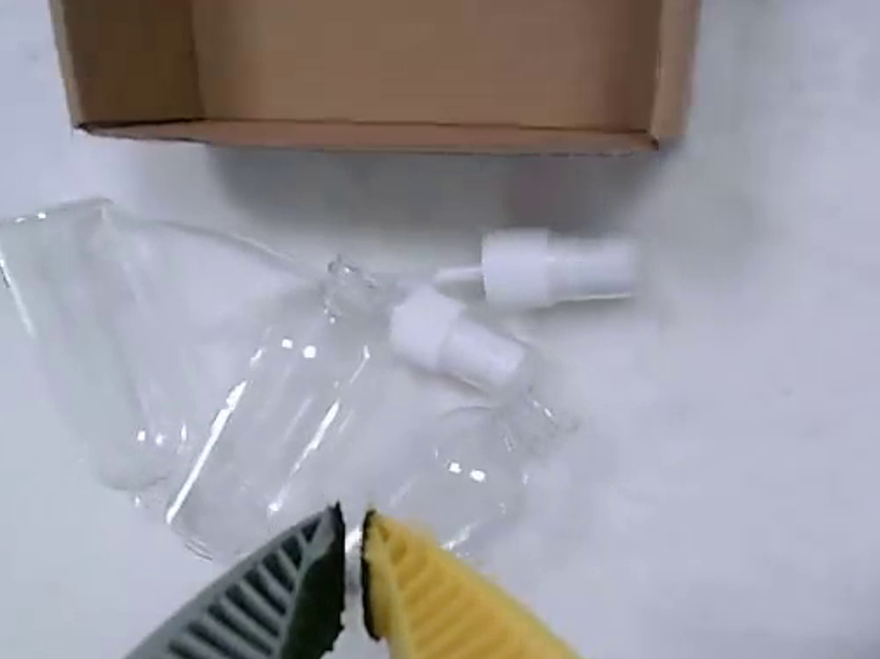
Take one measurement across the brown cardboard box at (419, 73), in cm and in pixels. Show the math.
Real size ~ 15.3 cm
Endpoints: (63, 73), (689, 73)
Size in pixels = 689 - 63 = 626 px
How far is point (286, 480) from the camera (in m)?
0.284
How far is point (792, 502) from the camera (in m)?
0.224
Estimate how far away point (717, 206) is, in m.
0.210
